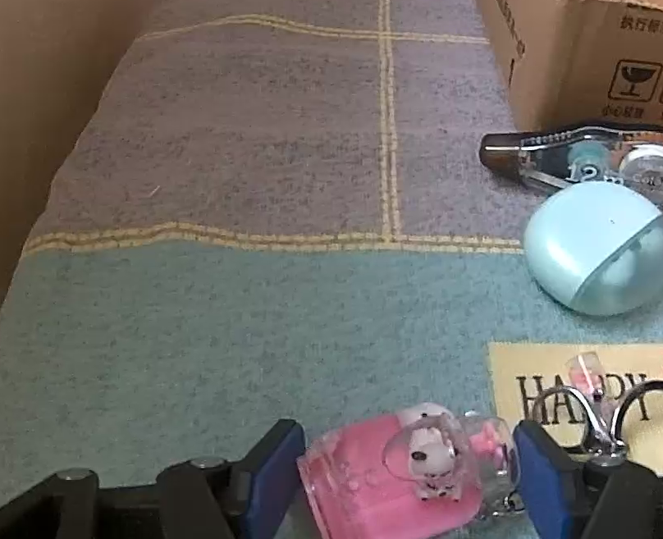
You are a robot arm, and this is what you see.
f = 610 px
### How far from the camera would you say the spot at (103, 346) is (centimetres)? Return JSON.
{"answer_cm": 18.5}

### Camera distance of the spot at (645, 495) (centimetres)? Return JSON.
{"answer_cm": 8.1}

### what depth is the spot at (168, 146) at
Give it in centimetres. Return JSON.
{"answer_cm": 24.3}

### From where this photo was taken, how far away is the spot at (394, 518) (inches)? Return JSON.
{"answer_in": 4.9}

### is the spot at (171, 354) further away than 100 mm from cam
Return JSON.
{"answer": true}

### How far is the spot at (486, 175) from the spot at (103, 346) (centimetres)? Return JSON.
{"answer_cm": 15.5}

